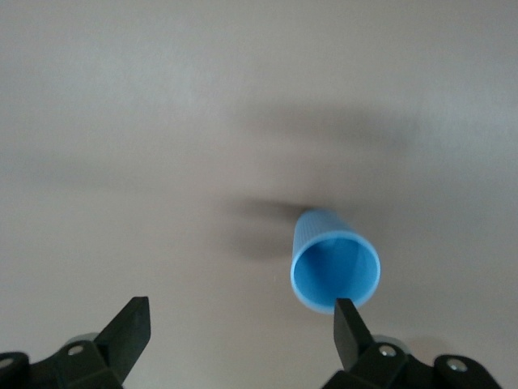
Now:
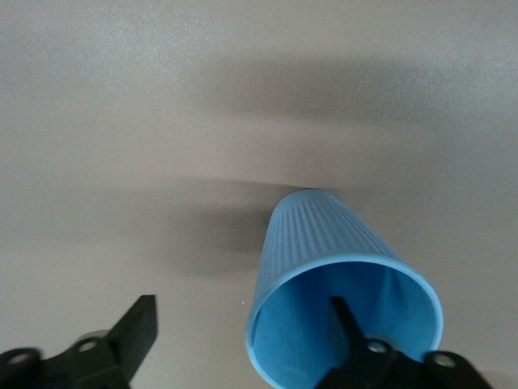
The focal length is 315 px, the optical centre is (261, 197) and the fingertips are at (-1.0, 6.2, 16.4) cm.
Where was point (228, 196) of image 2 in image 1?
[266, 206]
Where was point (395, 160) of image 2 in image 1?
[369, 184]
